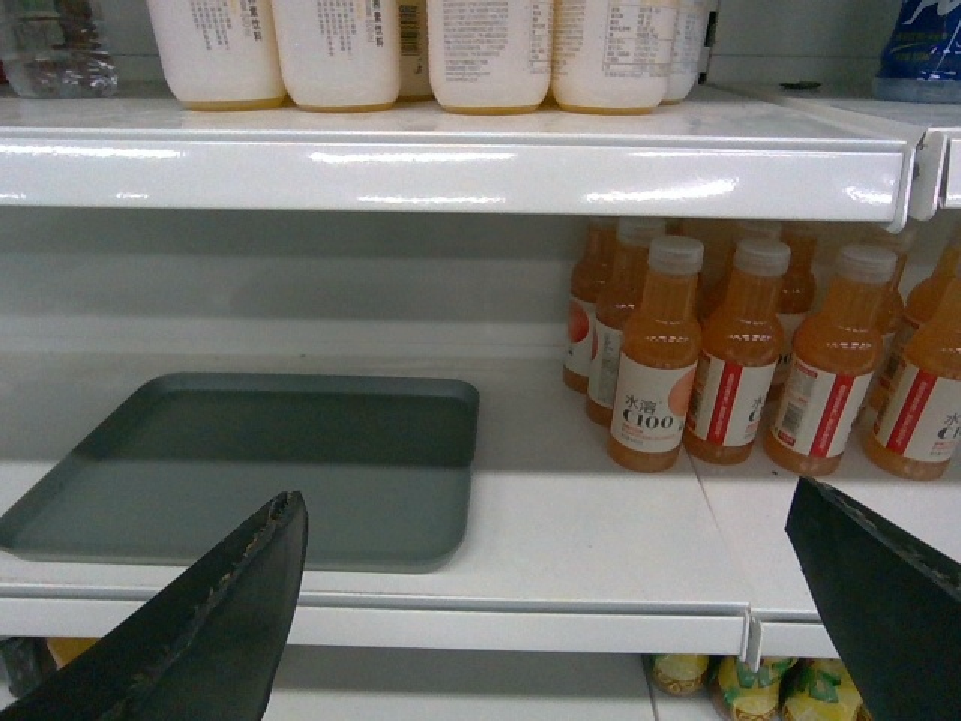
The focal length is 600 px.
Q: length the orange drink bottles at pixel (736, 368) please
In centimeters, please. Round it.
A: It's about 19 centimeters long.
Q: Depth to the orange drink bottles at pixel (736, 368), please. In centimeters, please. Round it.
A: Approximately 48 centimeters.
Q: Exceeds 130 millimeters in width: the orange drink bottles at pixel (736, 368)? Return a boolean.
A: false
